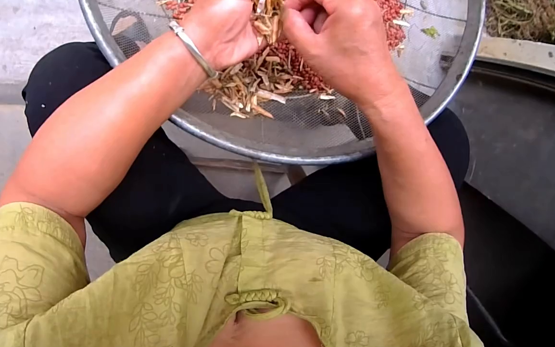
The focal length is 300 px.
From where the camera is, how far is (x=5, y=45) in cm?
47.4

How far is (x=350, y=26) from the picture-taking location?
195mm

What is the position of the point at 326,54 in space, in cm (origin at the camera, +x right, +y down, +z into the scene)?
(4.1, -9.0, 21.6)

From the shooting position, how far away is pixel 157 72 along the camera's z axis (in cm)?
20.1

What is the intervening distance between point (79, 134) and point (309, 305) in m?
0.224

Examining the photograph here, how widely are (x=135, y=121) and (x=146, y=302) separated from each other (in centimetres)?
13.5

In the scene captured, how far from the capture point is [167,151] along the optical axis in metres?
0.347

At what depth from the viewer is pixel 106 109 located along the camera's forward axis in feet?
0.630

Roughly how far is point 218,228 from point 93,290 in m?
0.124

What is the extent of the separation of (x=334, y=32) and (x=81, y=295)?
0.817ft

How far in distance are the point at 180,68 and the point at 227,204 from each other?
11.46 inches

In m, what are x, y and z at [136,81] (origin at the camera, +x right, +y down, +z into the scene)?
(-0.104, -0.069, 0.198)

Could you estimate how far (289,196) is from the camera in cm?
50.9

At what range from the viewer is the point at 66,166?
0.619ft

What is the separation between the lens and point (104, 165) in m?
0.208

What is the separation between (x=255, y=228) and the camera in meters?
0.274

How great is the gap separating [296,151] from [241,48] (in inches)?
5.57

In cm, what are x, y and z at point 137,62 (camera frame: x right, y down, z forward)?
(-10.8, -8.7, 20.3)
